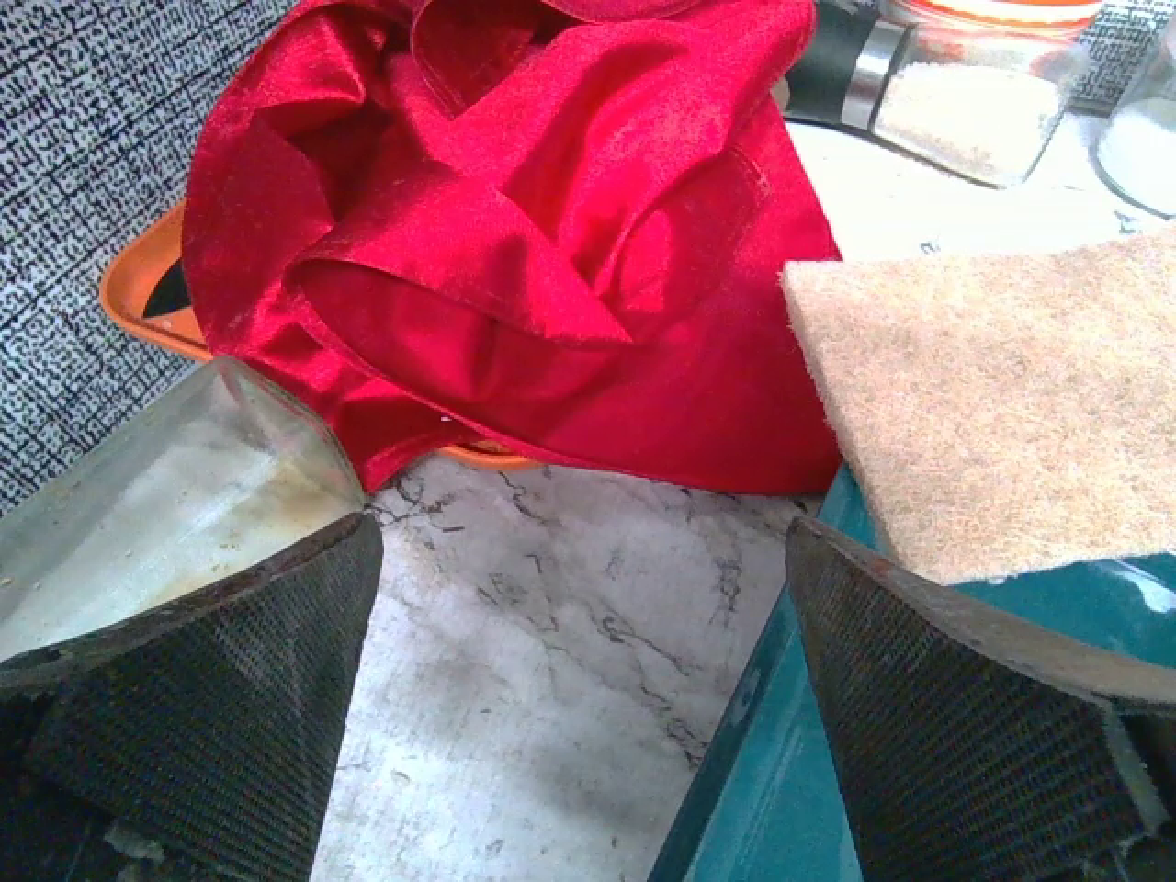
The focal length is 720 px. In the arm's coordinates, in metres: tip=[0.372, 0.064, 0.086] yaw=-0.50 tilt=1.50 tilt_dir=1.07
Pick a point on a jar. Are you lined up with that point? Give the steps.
Jar: at (1136, 146)
Where the gripper would land if lowered vertically: (564, 663)
Offset right in the picture ≈ 0.265 m
Offset up in the picture ≈ 0.239 m
Picture right, in the arm's axes = (cos(yaw), sin(yaw)) = (cos(-0.50), sin(-0.50)) = (0.878, -0.479)
Picture up, in the arm's axes = (-sin(yaw), cos(yaw)) = (0.479, 0.878)
Move = offset right × picture right + offset up × picture up = 0.265 × (0.878, -0.479) + 0.239 × (0.479, 0.878) = (0.347, 0.083) m
New position = tip + move = (0.372, 0.064) + (0.347, 0.083) = (0.719, 0.147) m
Length of the move = √(0.347² + 0.083²) = 0.357 m
Lined up (within 0.02 m)? 0.357 ≥ 0.02, so no
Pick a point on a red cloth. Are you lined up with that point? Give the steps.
Red cloth: at (508, 221)
Where the gripper would land if lowered vertically: (564, 663)
Offset right in the picture ≈ -0.019 m
Offset up in the picture ≈ 0.116 m
Picture right, in the arm's axes = (cos(yaw), sin(yaw)) = (cos(-0.50), sin(-0.50)) = (0.878, -0.479)
Picture up, in the arm's axes = (-sin(yaw), cos(yaw)) = (0.479, 0.878)
Move = offset right × picture right + offset up × picture up = -0.019 × (0.878, -0.479) + 0.116 × (0.479, 0.878) = (0.039, 0.111) m
New position = tip + move = (0.372, 0.064) + (0.039, 0.111) = (0.411, 0.175) m
Length of the move = √(0.039² + 0.111²) = 0.118 m
Lined up (within 0.02 m)? 0.118 ≥ 0.02, so no
